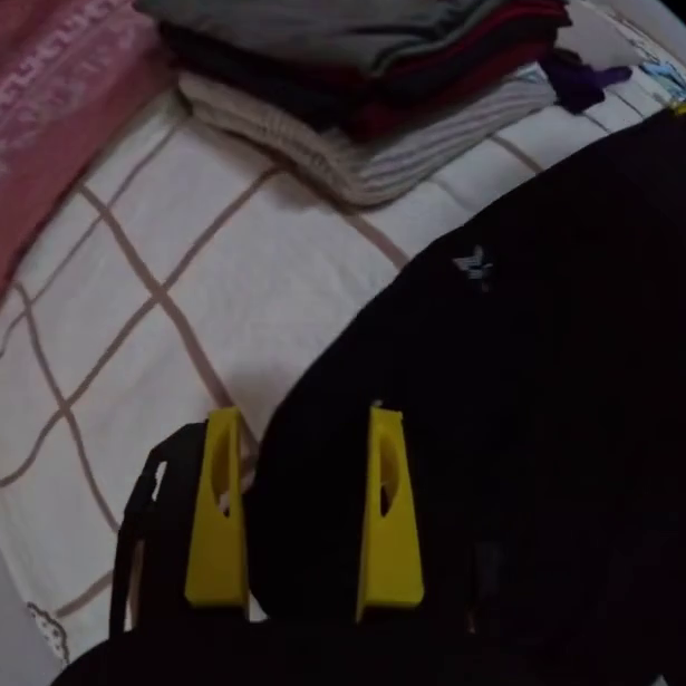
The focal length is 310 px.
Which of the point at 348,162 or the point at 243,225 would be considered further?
the point at 243,225

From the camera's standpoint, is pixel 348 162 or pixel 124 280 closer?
pixel 348 162

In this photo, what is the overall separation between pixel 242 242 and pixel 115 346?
17.7cm

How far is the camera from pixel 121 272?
1.003 feet

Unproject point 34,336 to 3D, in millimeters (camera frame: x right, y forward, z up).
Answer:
(-427, 304, 38)

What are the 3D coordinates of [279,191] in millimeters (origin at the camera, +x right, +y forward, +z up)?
(-58, 299, 155)

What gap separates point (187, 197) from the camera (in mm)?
316

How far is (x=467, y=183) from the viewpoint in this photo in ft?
0.903

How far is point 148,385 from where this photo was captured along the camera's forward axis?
10.36 inches

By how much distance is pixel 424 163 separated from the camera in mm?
249

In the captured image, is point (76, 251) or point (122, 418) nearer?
point (122, 418)

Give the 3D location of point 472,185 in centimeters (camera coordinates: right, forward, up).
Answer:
(12.5, 27.4, 15.2)

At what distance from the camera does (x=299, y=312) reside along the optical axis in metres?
0.258

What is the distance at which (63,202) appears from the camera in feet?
1.046

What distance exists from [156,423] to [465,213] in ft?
1.122

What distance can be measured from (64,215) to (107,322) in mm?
221

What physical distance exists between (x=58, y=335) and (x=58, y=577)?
0.318 meters

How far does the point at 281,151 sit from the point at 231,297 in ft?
0.524

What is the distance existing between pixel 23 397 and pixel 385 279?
0.479 m

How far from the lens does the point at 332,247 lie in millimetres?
273

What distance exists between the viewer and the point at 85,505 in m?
0.232
